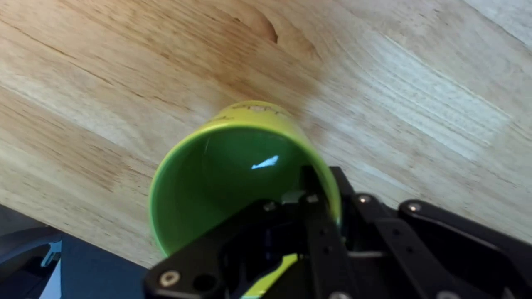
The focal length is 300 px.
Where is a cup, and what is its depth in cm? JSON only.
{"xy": [232, 158], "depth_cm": 22.1}
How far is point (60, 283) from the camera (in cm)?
65.9
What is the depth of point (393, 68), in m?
0.263
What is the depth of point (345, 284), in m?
0.074
